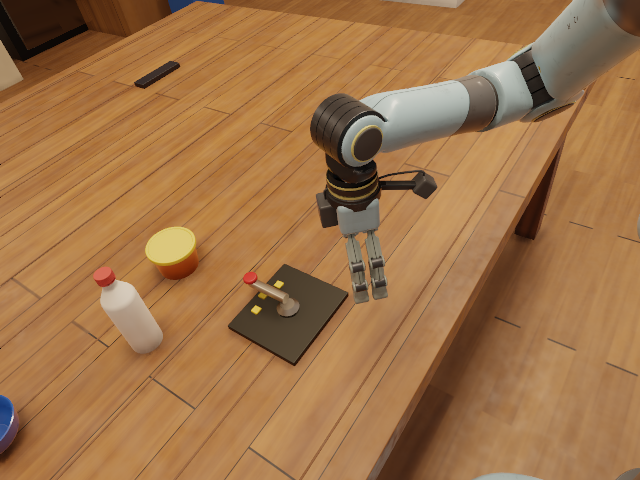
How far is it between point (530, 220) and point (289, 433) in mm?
1469

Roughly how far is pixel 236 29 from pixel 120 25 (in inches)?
103.10

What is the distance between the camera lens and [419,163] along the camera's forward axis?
119.8cm

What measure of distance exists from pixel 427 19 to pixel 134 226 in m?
3.187

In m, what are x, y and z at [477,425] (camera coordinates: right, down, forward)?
(0.475, 0.559, 1.434)

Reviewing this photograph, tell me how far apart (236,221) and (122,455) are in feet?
1.793

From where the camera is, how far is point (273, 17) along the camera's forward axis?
6.650 feet

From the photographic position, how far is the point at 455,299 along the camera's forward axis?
894 millimetres

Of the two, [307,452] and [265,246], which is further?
[265,246]

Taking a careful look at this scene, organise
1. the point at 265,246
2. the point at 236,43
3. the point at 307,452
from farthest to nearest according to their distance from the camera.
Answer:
the point at 236,43 → the point at 265,246 → the point at 307,452

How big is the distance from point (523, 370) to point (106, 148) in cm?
148.1

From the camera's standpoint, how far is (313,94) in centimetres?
151.3

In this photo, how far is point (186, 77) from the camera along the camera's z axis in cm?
171.5

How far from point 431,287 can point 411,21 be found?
3.232 metres

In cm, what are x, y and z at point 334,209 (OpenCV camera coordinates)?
(1.8, -3.8, 59.3)

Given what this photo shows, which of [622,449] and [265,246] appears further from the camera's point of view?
[622,449]

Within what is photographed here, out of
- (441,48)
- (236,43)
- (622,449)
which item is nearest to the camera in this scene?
(622,449)

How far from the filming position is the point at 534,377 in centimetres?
151.8

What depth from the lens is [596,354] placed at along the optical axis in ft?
5.077

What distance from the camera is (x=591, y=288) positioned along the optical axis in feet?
5.669

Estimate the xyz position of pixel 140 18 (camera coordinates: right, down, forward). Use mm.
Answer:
(-1519, -1874, 4027)

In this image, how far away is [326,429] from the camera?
75.0 centimetres
